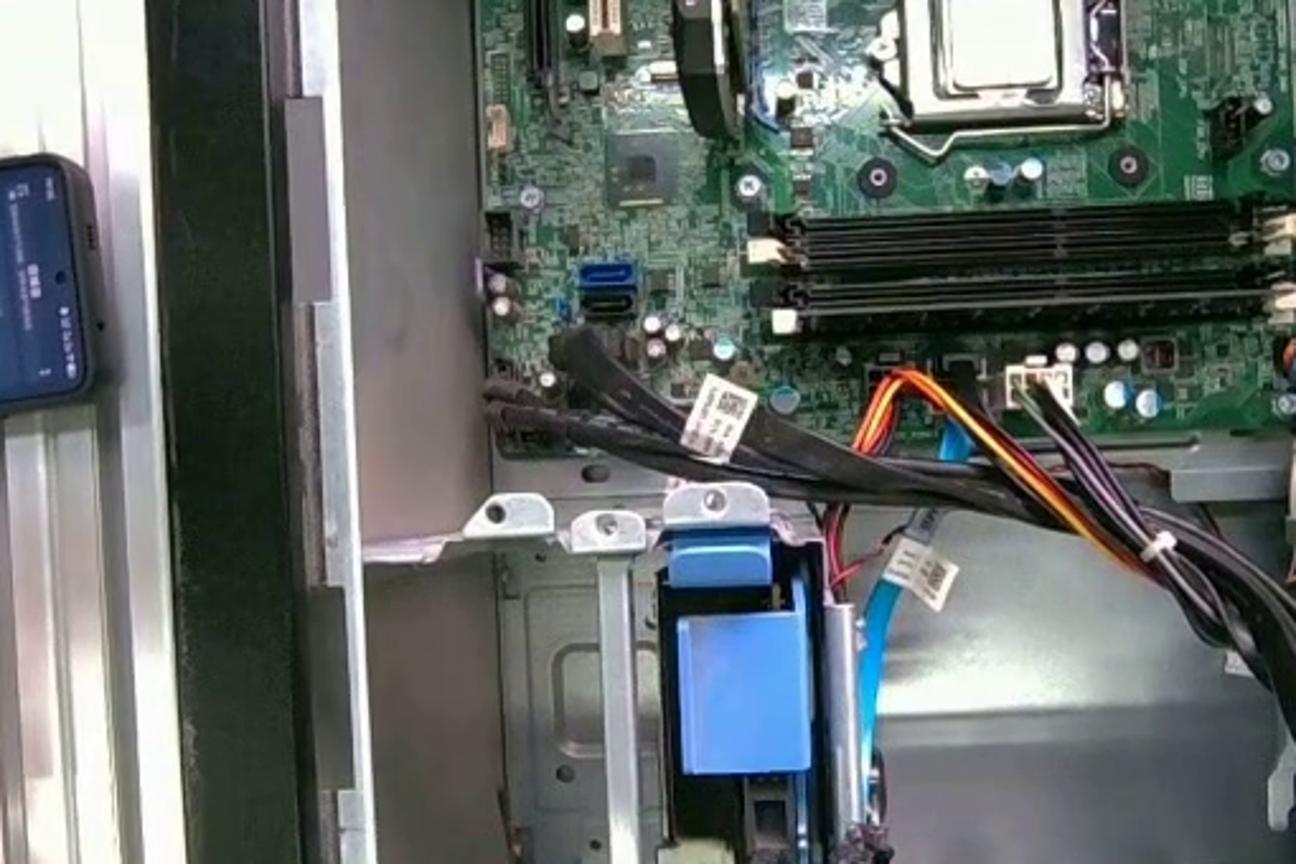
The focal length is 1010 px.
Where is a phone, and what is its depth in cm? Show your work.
Location: (16, 283)
Opposite edges: (19, 156), (19, 410)
Size in pixels = 410 - 156 = 254 px
Actual size ≈ 8.0 cm
Depth = focal length · actual size / size in pixels = 1010 · 8.0 / 254 = 31.8 cm
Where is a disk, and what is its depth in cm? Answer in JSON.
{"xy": [745, 669], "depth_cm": 16.5}
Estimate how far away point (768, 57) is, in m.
0.304
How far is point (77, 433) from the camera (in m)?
0.330
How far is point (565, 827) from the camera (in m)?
0.321
